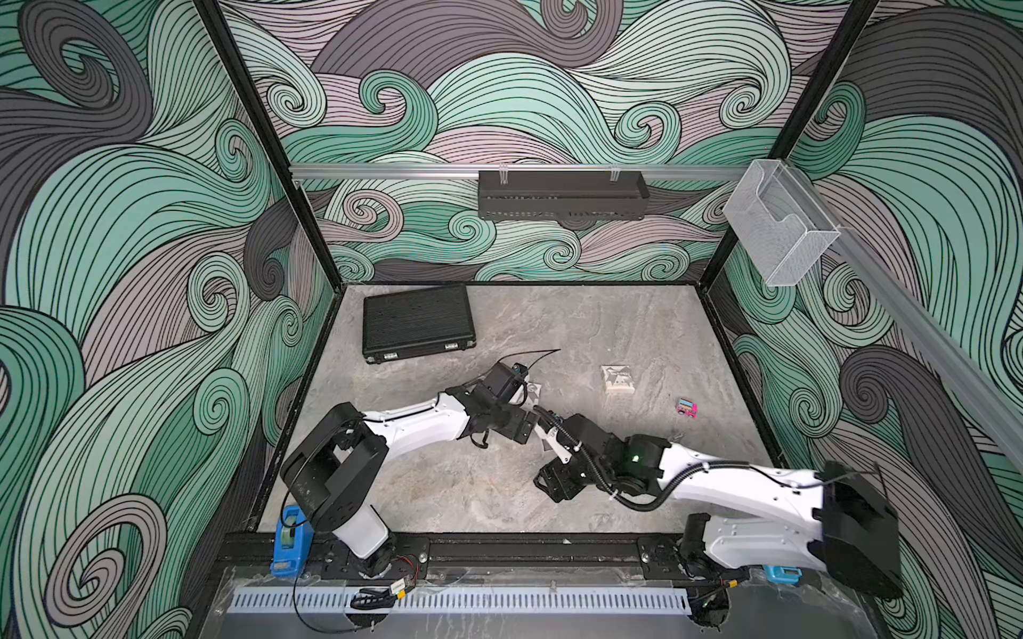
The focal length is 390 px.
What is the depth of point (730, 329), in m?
1.159
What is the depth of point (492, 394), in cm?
69.3
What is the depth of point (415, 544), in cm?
77.6
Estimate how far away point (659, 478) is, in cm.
53.5
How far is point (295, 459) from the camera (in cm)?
47.1
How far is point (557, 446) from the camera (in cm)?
90.0
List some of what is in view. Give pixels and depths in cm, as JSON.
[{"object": "blue left clamp", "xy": [293, 543], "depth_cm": 73.3}, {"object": "pink small object", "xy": [683, 406], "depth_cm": 93.0}, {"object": "black corner frame post", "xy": [331, 268], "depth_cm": 120.4}, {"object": "black base rail", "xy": [429, 558], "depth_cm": 75.1}, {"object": "white slotted cable duct", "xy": [240, 600], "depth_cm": 70.8}, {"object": "black ribbed briefcase", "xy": [430, 320], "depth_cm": 104.7}]
